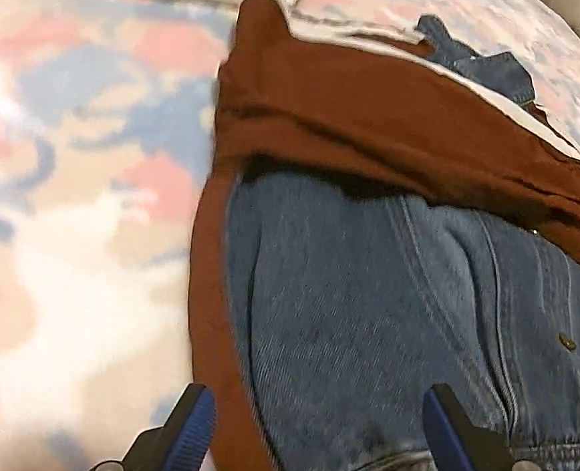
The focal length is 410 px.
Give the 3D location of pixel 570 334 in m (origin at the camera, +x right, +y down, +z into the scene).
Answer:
(0.200, 0.066, 0.240)

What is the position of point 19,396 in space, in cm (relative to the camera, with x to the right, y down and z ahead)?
(-13.2, 7.2, 15.6)

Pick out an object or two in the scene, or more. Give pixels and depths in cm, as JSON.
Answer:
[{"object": "blue denim jacket", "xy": [417, 325], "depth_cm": 20.9}, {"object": "rust-brown garment", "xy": [397, 124], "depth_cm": 30.0}]

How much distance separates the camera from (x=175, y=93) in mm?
304

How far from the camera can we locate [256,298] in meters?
0.199

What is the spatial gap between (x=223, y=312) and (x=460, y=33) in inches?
24.97

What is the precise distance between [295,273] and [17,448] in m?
0.166

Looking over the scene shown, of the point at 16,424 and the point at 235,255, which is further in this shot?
the point at 235,255

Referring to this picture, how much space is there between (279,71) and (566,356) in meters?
0.311

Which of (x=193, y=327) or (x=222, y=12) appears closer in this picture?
(x=193, y=327)

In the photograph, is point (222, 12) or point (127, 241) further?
point (222, 12)

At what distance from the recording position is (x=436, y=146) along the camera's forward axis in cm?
29.7

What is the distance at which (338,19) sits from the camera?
1.524 ft

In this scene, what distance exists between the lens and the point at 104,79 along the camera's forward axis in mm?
293

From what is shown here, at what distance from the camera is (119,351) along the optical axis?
0.608 ft

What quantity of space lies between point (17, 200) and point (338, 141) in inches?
8.28

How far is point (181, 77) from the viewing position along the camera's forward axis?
1.041 ft

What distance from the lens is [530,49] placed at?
707 millimetres
